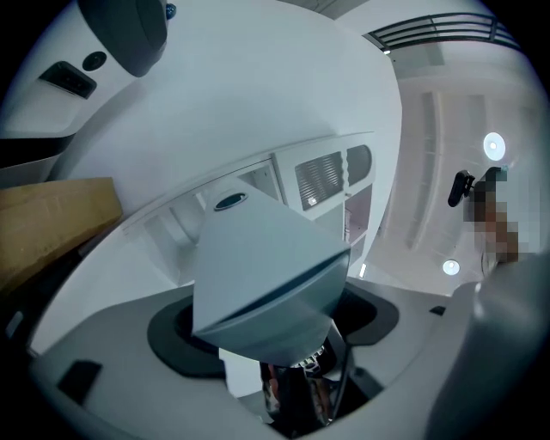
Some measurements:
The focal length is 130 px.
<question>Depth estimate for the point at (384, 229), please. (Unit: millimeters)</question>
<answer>4709mm</answer>
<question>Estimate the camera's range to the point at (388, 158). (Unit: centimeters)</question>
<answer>126.3cm</answer>
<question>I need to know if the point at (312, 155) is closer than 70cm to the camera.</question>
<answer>yes</answer>
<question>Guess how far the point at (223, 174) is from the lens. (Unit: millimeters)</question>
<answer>358mm</answer>
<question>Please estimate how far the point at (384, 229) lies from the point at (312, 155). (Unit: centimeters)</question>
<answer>628.6cm</answer>
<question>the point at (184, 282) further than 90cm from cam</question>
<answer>no</answer>
